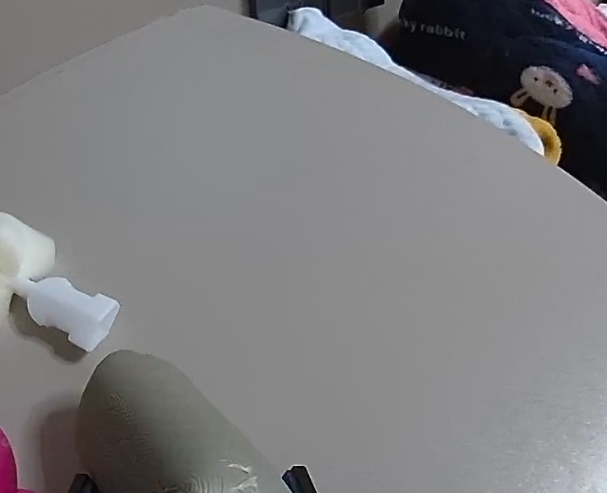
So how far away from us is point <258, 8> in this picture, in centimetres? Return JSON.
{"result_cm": 37.1}
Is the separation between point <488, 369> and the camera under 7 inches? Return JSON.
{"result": true}
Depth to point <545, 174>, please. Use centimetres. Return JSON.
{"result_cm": 21.9}
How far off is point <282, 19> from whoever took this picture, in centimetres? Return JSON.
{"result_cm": 39.5}
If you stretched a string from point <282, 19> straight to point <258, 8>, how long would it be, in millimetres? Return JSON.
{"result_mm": 30}
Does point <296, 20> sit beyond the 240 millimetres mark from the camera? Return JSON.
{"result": true}
